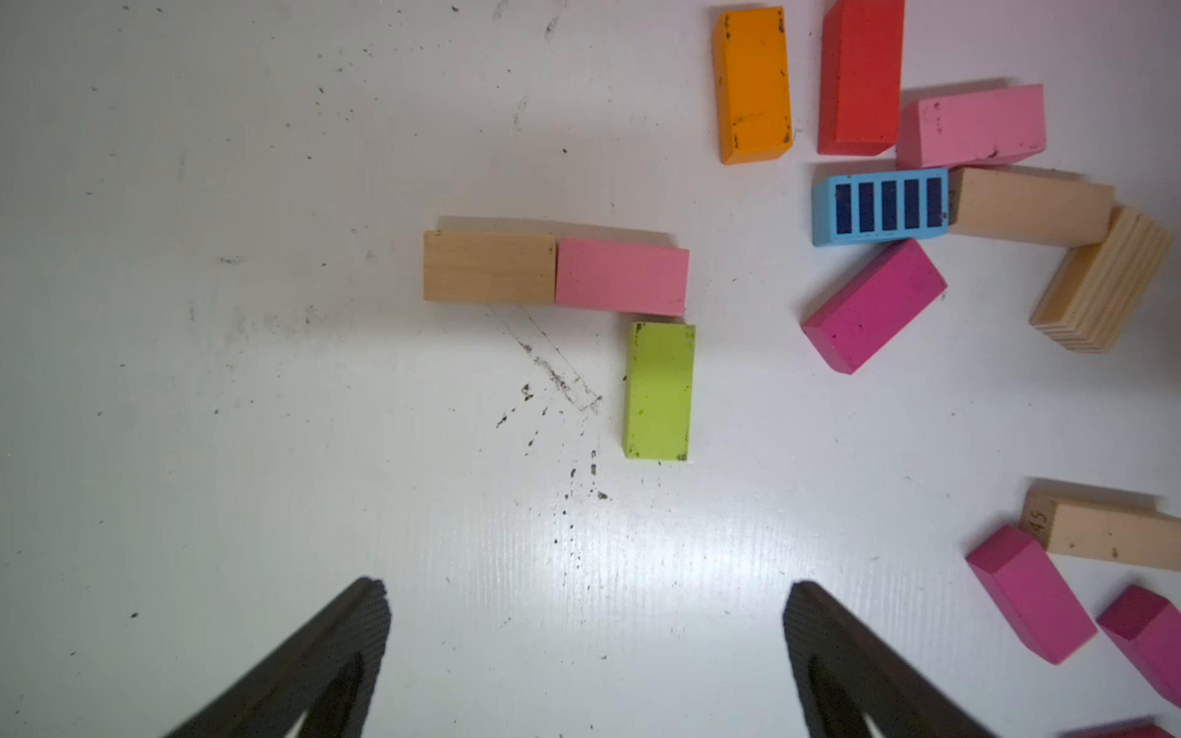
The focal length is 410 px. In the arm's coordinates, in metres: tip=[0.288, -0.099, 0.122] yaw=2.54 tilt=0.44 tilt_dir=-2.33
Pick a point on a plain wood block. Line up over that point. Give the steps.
Plain wood block: at (489, 267)
Spot straight below the gripper: (573, 468)
Gap right in the picture ≈ -0.037 m
Gap up in the picture ≈ 0.089 m
Picture right, in the arm's axes = (cos(yaw), sin(yaw)) = (cos(2.54), sin(2.54)) = (-0.824, 0.566)
Picture up, in the arm's axes = (-sin(yaw), cos(yaw)) = (-0.566, -0.824)
Move = gap right × picture right + gap up × picture up = -0.037 × (-0.824, 0.566) + 0.089 × (-0.566, -0.824) = (-0.020, -0.094) m
Goal = tip + move = (0.288, -0.099) + (-0.020, -0.094) = (0.268, -0.193) m
Distance to move = √((-0.020)² + (-0.094)²) = 0.096 m
Lined up before moving (within 0.02 m)? 0.096 ≥ 0.02, so no
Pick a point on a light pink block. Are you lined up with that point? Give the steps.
Light pink block: at (621, 277)
Spot straight below the gripper: (573, 468)
Gap right in the picture ≈ 0.022 m
Gap up in the picture ≈ 0.085 m
Picture right, in the arm's axes = (cos(yaw), sin(yaw)) = (cos(2.54), sin(2.54)) = (-0.824, 0.566)
Picture up, in the arm's axes = (-sin(yaw), cos(yaw)) = (-0.566, -0.824)
Move = gap right × picture right + gap up × picture up = 0.022 × (-0.824, 0.566) + 0.085 × (-0.566, -0.824) = (-0.066, -0.058) m
Goal = tip + move = (0.288, -0.099) + (-0.066, -0.058) = (0.222, -0.157) m
Distance to move = √((-0.066)² + (-0.058)²) = 0.088 m
Lined up (within 0.02 m)? 0.088 ≥ 0.02, so no
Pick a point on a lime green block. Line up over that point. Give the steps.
Lime green block: at (660, 391)
Spot straight below the gripper: (573, 468)
Gap right in the picture ≈ 0.039 m
Gap up in the picture ≈ 0.037 m
Picture right, in the arm's axes = (cos(yaw), sin(yaw)) = (cos(2.54), sin(2.54)) = (-0.824, 0.566)
Picture up, in the arm's axes = (-sin(yaw), cos(yaw)) = (-0.566, -0.824)
Move = gap right × picture right + gap up × picture up = 0.039 × (-0.824, 0.566) + 0.037 × (-0.566, -0.824) = (-0.053, -0.008) m
Goal = tip + move = (0.288, -0.099) + (-0.053, -0.008) = (0.235, -0.107) m
Distance to move = √((-0.053)² + (-0.008)²) = 0.054 m
Lined up before moving (within 0.02 m)? 0.054 ≥ 0.02, so no
